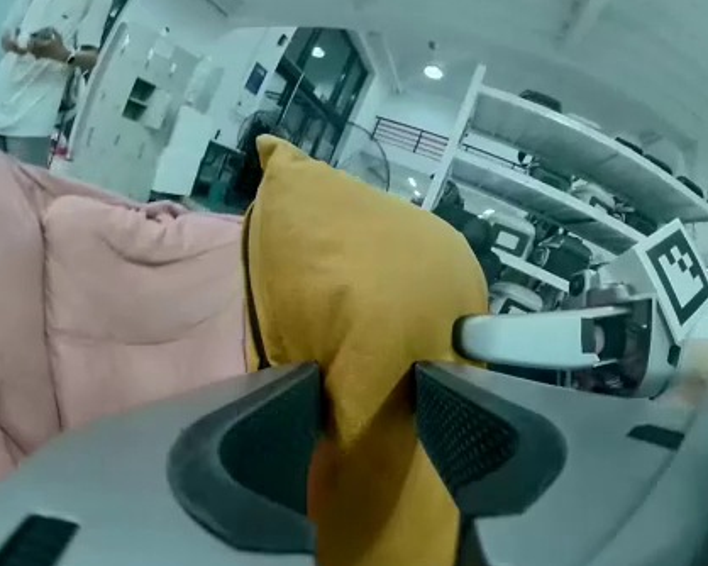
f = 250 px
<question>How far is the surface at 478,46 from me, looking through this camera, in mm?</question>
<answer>1380 millimetres.</answer>
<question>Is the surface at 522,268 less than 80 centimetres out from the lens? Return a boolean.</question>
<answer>False</answer>
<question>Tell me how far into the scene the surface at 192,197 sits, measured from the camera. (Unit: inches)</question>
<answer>112.6 inches.</answer>
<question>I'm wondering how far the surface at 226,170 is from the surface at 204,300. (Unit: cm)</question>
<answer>390.4 centimetres.</answer>
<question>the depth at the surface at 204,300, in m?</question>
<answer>0.432 metres.</answer>
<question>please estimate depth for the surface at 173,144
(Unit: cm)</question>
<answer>222.7 centimetres.</answer>
